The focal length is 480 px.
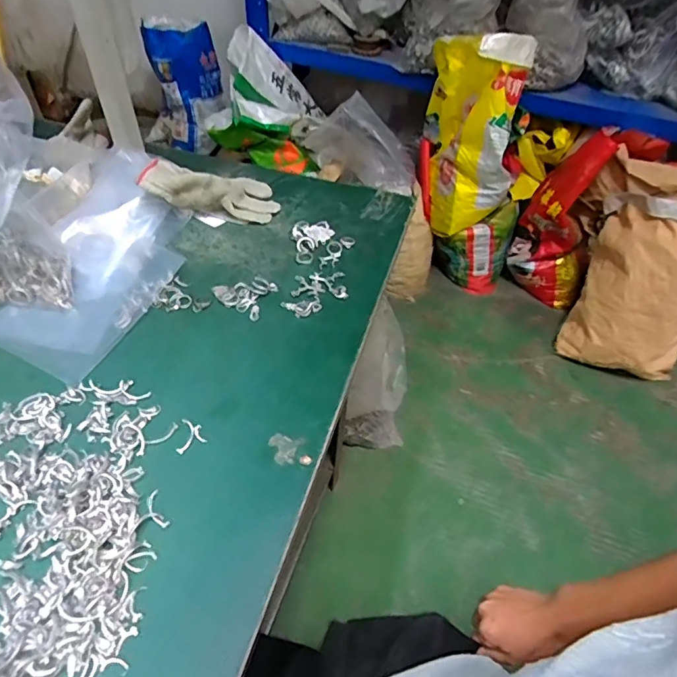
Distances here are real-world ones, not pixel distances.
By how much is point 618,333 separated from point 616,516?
20.12 inches

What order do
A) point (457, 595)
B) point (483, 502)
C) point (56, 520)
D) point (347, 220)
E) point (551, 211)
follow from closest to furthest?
point (56, 520)
point (347, 220)
point (457, 595)
point (483, 502)
point (551, 211)

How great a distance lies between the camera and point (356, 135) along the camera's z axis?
1.589m

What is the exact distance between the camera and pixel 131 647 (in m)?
0.362

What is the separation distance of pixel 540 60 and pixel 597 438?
44.93 inches

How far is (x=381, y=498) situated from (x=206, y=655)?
82.0 centimetres

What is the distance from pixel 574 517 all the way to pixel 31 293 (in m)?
1.228

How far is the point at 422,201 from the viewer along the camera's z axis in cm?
161.4

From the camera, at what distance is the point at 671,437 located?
1.357 metres

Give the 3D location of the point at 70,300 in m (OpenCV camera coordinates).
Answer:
(-0.321, -0.045, 0.582)

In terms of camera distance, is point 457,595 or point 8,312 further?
point 457,595

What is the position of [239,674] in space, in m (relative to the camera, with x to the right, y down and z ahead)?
(-0.073, 0.249, 0.360)

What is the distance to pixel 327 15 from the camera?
5.540ft

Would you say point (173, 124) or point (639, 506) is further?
point (173, 124)

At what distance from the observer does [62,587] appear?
38.0 cm

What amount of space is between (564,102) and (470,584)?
1.435 metres

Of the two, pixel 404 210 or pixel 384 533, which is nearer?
pixel 404 210

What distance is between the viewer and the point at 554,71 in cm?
148.9

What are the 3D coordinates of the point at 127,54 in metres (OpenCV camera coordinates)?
(-0.293, -0.395, 0.673)

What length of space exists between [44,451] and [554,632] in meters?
0.512

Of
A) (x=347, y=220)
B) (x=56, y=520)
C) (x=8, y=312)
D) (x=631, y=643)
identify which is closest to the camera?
(x=631, y=643)

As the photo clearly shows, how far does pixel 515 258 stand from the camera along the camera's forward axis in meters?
1.650

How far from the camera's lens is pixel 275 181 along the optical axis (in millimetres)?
773
